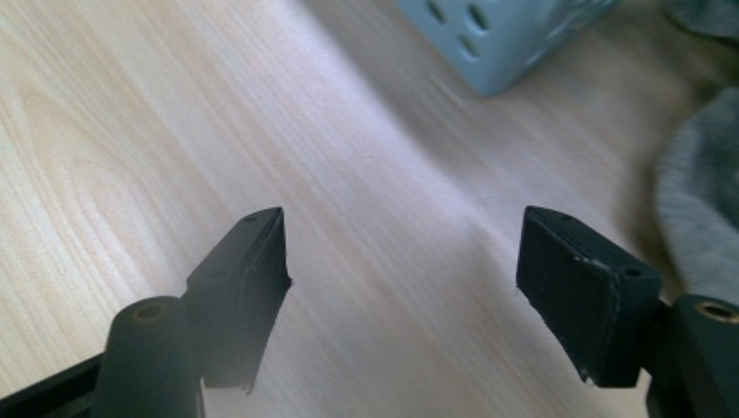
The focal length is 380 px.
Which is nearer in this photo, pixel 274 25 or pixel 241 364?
pixel 241 364

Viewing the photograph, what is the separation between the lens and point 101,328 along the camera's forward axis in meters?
0.144

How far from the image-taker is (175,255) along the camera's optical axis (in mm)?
144

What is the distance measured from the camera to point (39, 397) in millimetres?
55

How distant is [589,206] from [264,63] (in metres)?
0.131

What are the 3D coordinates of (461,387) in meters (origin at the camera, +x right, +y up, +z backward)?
(0.032, -0.061, -0.129)

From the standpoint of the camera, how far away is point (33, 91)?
15.6 cm

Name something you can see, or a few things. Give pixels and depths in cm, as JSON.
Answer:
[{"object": "basket", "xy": [497, 40], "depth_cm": 9.9}]

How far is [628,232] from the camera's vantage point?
0.422 ft

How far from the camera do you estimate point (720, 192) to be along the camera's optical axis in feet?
0.384

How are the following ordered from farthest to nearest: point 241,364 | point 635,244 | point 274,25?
point 274,25 → point 635,244 → point 241,364

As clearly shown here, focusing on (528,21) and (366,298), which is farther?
(366,298)

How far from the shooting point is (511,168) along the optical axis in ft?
0.442

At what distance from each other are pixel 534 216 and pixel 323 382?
92 mm

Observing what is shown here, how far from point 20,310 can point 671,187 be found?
0.239 m

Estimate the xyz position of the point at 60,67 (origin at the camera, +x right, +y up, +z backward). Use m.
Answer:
(-0.128, 0.059, -0.156)

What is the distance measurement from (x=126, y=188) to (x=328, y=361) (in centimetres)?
10.3

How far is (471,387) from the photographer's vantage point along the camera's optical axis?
12.9cm
